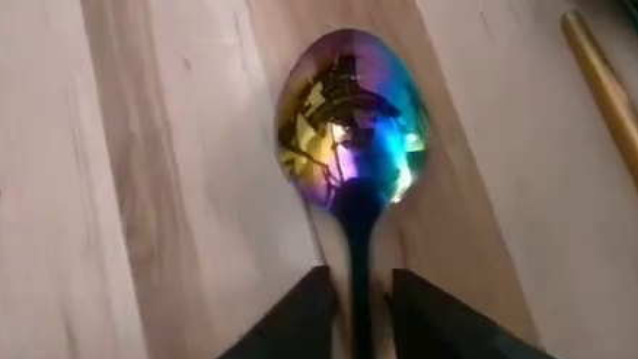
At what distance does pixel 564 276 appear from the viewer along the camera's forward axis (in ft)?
0.320

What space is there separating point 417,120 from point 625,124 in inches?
1.82

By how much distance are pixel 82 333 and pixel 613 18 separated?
5.55 inches

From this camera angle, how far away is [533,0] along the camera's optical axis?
0.113m

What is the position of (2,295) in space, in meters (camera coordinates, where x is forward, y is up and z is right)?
(0.105, -0.026, -0.071)

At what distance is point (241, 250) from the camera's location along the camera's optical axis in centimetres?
10.3

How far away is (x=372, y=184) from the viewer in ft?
0.315

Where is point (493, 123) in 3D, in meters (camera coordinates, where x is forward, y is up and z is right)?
(0.106, 0.012, 0.039)

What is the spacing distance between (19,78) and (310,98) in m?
0.075

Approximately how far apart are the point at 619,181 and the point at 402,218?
0.157ft

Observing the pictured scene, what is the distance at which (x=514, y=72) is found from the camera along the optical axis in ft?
0.358

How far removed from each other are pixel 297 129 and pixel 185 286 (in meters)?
0.041

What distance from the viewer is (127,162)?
4.36 inches

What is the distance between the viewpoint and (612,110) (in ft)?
0.342

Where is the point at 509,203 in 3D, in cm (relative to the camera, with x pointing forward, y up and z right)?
(10.1, -0.5, 4.1)

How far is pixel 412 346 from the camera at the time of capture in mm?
86

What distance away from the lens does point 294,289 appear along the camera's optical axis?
9.1 cm

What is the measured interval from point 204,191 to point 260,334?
4.4 centimetres
